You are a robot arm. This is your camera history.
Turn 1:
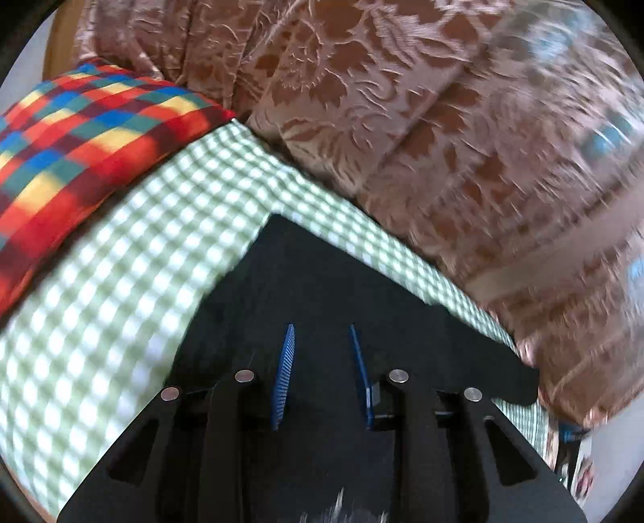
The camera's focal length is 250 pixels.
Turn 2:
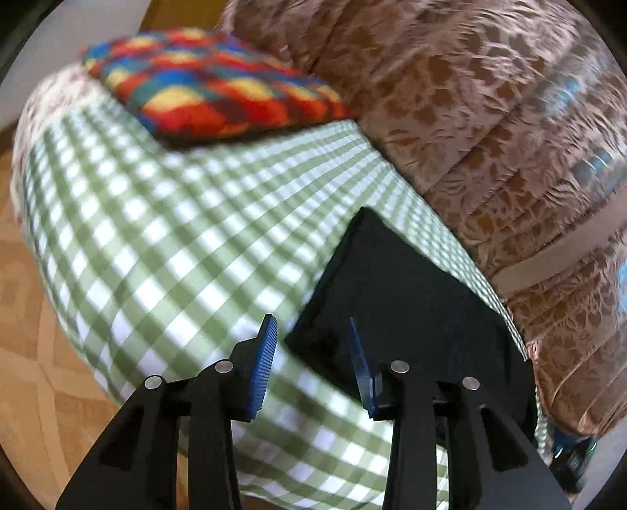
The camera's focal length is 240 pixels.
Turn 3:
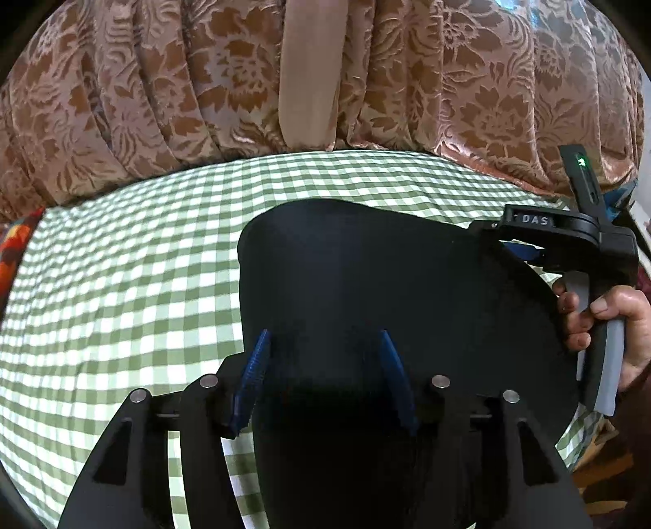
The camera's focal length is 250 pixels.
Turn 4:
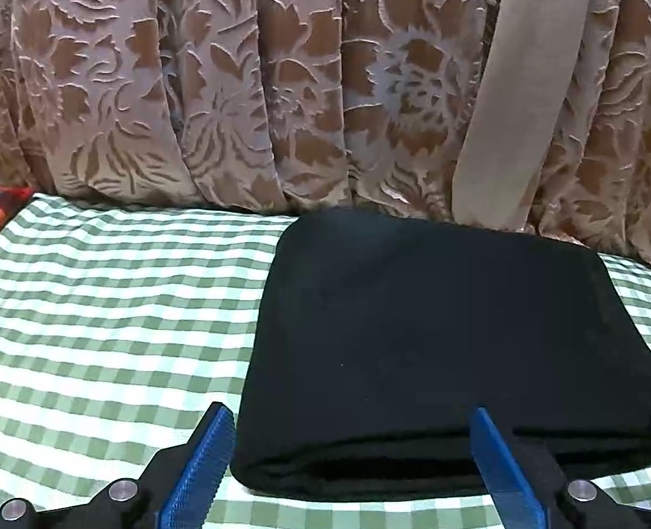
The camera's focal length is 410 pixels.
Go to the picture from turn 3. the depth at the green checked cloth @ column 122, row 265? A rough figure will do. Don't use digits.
Two hundred fifteen millimetres.
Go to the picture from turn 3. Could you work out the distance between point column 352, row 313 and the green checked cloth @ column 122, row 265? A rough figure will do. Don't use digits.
Two hundred fifty-six millimetres.
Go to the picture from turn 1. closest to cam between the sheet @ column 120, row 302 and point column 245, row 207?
The sheet @ column 120, row 302.
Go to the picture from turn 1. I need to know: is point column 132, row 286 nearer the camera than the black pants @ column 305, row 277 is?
Yes.
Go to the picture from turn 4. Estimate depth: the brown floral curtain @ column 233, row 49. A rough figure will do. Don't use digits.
Three hundred forty-one millimetres.
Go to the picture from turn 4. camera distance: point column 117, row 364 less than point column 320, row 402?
No.
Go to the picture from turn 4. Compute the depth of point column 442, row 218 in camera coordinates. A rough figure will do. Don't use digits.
Four hundred eighty millimetres.
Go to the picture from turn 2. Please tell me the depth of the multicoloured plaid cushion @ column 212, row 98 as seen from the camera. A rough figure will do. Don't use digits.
One hundred eighty-one millimetres.
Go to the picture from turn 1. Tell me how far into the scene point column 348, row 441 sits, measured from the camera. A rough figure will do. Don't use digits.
One hundred seventy-seven millimetres.
